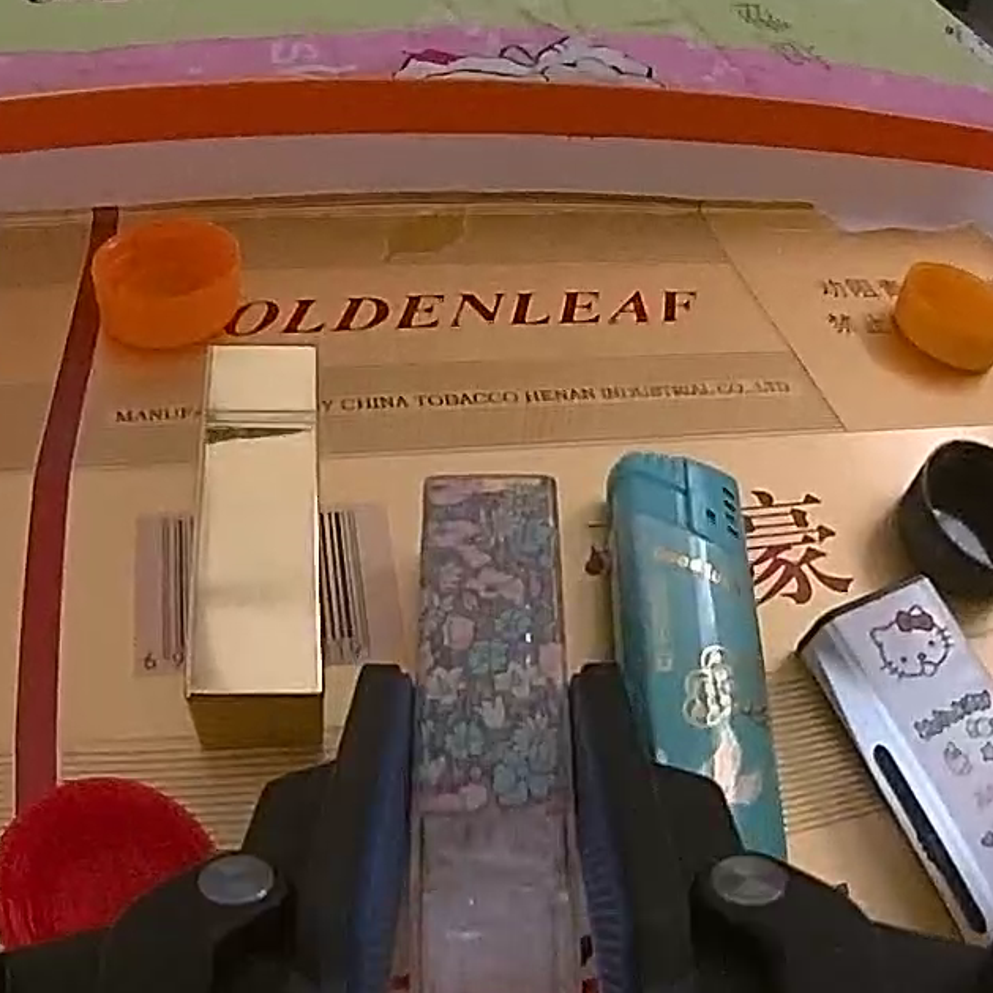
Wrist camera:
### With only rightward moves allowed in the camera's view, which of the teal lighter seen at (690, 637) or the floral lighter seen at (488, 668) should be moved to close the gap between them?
the floral lighter

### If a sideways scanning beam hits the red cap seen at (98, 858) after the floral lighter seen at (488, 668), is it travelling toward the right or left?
left

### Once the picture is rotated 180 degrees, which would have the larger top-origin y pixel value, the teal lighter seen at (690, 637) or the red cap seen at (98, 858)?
the teal lighter

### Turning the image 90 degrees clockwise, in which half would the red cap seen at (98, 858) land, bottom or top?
top

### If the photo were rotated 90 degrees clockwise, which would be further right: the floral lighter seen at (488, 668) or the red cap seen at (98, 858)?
the floral lighter

